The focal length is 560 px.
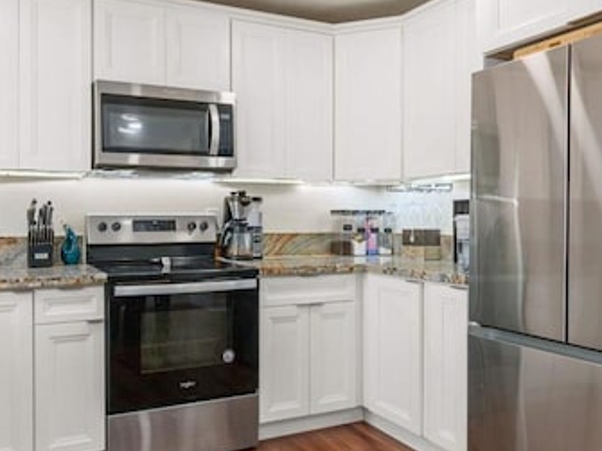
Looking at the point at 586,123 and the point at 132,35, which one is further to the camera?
the point at 132,35

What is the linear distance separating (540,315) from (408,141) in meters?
1.42

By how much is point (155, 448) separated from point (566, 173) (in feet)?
6.96

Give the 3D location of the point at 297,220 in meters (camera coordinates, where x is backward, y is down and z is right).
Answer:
(-3.78, -0.04, -0.04)

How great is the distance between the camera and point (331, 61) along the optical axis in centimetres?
353

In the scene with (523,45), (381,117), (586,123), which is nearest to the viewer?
(586,123)

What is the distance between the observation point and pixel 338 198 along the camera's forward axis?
3.90 m

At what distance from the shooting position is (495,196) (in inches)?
91.7

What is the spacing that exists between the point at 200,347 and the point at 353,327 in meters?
0.93

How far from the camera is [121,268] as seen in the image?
2802 millimetres

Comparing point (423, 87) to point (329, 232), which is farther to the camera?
point (329, 232)

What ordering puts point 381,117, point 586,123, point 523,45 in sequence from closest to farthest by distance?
point 586,123 < point 523,45 < point 381,117

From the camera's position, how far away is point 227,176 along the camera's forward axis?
3269 millimetres

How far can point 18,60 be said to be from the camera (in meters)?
2.58

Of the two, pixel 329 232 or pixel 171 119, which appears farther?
pixel 329 232

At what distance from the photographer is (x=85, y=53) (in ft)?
9.00

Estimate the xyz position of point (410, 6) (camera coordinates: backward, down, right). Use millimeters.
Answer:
(-3586, -1371, 665)

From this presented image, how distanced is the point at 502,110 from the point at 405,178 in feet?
3.57

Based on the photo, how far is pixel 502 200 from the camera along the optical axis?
2.30 meters

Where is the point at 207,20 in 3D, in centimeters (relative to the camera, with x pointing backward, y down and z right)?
(-308, -115, -53)

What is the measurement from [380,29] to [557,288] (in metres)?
1.96

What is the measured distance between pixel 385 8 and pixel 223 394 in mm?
2520

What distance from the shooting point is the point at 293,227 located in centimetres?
377
